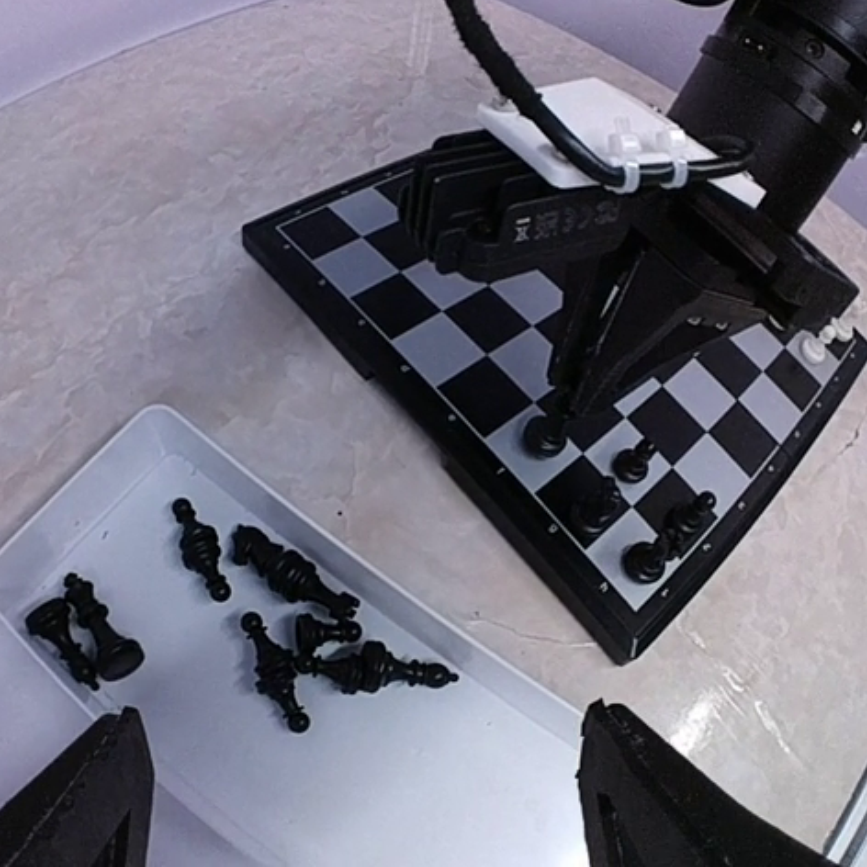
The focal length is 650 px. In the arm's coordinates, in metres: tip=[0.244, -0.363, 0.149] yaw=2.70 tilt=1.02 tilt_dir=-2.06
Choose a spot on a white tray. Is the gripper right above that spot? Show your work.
White tray: pixel (408, 776)
Spot straight below the gripper: (334, 775)
Gap right in the picture ~ 0.027 m
Gap up in the picture ~ -0.001 m
Picture right, in the arm's axes = (cos(yaw), sin(yaw)) = (cos(2.70), sin(2.70)) = (-0.904, 0.427)
Picture up, in the arm's axes = (-sin(yaw), cos(yaw)) = (-0.427, -0.904)
Move = gap right * picture right + gap up * picture up = 0.027 * (-0.904, 0.427) + (-0.001) * (-0.427, -0.904) = (-0.024, 0.012) m
Target = tip + move = (0.244, -0.363) + (-0.024, 0.012) = (0.220, -0.351) m
Length of the move = sqrt((-0.024)**2 + 0.012**2) = 0.027 m
Lined up (within 0.02 m)? 0.027 >= 0.02, so no
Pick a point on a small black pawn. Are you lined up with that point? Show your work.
Small black pawn: pixel (118, 654)
Spot straight below the gripper: (334, 775)
Gap right in the picture ~ -0.080 m
Gap up in the picture ~ 0.041 m
Picture right, in the arm's axes = (cos(yaw), sin(yaw)) = (cos(2.70), sin(2.70)) = (-0.904, 0.427)
Picture up, in the arm's axes = (-sin(yaw), cos(yaw)) = (-0.427, -0.904)
Move = gap right * picture right + gap up * picture up = -0.080 * (-0.904, 0.427) + 0.041 * (-0.427, -0.904) = (0.055, -0.071) m
Target = tip + move = (0.244, -0.363) + (0.055, -0.071) = (0.299, -0.434) m
Length of the move = sqrt(0.055**2 + (-0.071)**2) = 0.090 m
Lined up (within 0.02 m)? 0.090 >= 0.02, so no
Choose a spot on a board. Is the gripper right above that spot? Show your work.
Board: pixel (460, 348)
Spot straight below the gripper: (334, 775)
Gap right in the picture ~ 0.058 m
Gap up in the picture ~ 0.181 m
Picture right, in the arm's axes = (cos(yaw), sin(yaw)) = (cos(2.70), sin(2.70)) = (-0.904, 0.427)
Picture up, in the arm's axes = (-sin(yaw), cos(yaw)) = (-0.427, -0.904)
Move = gap right * picture right + gap up * picture up = 0.058 * (-0.904, 0.427) + 0.181 * (-0.427, -0.904) = (-0.130, -0.139) m
Target = tip + move = (0.244, -0.363) + (-0.130, -0.139) = (0.114, -0.502) m
Length of the move = sqrt((-0.130)**2 + (-0.139)**2) = 0.190 m
Lined up (within 0.02 m)? 0.190 >= 0.02, so no
